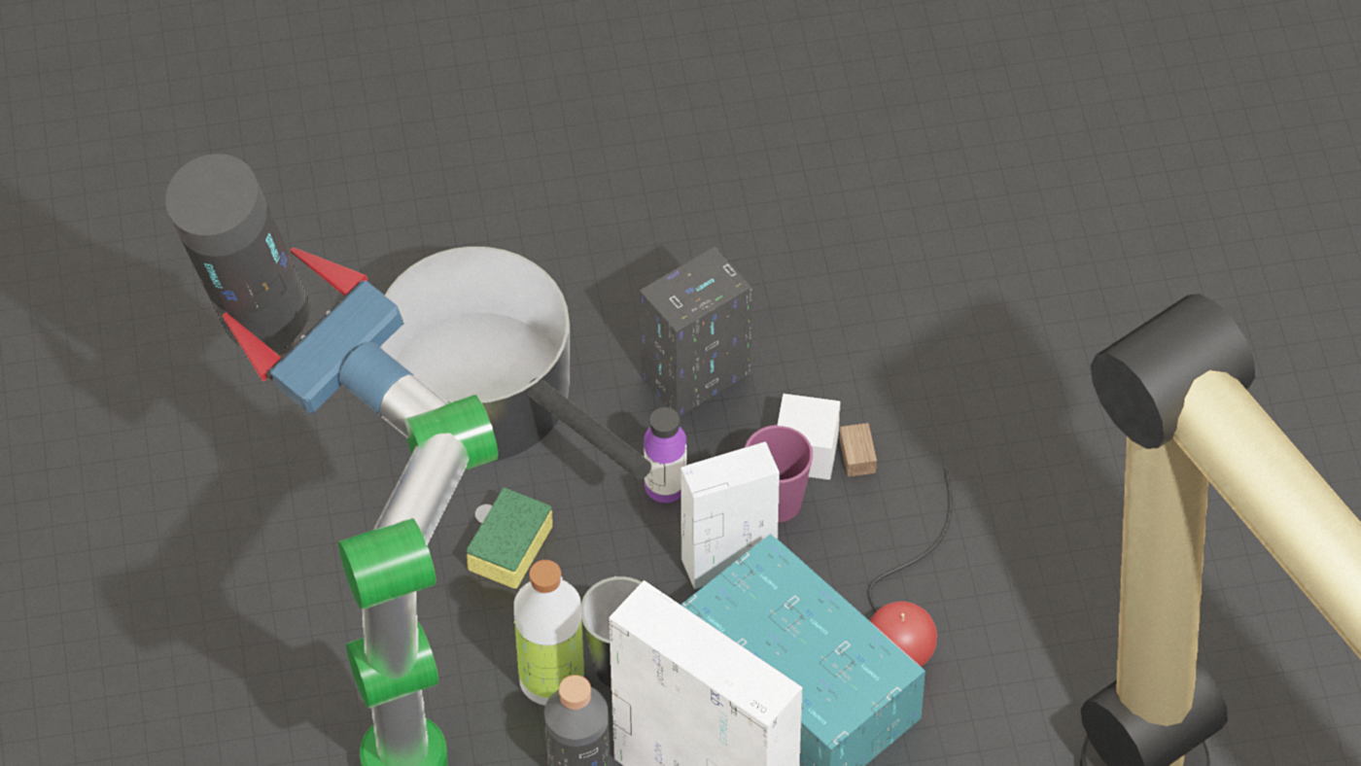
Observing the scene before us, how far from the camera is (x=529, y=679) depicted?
4037 mm

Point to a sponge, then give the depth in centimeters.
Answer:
[509, 538], 413.3 centimeters

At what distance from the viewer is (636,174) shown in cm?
444.6

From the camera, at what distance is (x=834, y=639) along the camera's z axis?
3996 millimetres

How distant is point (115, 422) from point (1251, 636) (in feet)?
3.962

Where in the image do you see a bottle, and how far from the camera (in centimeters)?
(547, 632), 394.9 centimeters

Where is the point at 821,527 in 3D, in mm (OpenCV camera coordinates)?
(147, 150, 4183)

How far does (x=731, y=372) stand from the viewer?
4.266m

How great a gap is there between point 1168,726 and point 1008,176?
0.807m

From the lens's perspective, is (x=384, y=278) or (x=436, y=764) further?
(x=384, y=278)

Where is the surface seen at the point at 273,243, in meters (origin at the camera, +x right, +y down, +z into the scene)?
(-0.386, -0.132, 3.831)

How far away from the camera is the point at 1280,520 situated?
3.406 meters

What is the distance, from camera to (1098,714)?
3.893 m

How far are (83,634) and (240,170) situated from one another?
0.598m

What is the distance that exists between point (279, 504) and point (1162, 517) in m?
1.036

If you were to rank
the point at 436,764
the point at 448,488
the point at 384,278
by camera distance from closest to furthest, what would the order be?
the point at 448,488
the point at 436,764
the point at 384,278

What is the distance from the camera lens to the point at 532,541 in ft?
13.561

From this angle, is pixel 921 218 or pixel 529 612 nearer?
pixel 529 612

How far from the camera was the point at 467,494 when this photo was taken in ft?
13.809
